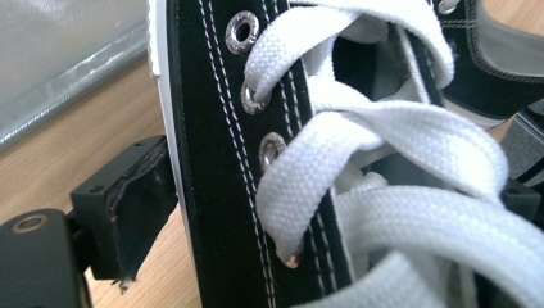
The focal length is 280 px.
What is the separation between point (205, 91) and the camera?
2.95 inches

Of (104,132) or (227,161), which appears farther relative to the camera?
(104,132)

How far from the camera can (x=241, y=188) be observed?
0.071 meters

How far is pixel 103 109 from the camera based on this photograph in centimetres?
19.7

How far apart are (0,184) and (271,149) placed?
20.2 centimetres

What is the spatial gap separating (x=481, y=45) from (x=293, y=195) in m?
0.207

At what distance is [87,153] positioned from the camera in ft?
0.612

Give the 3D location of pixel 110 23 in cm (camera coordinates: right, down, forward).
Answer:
(-12.5, -10.1, 21.4)

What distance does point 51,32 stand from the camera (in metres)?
0.204

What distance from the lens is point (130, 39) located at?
0.212 meters

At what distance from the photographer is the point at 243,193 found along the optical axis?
7.1cm

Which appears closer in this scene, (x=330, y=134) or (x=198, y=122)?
(x=330, y=134)

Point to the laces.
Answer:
[385, 159]

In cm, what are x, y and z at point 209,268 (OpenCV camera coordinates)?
(-1.8, 3.3, 8.0)

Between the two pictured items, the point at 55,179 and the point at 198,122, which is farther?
the point at 55,179

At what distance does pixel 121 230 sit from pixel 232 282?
32mm

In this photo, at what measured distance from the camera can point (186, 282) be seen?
176 millimetres
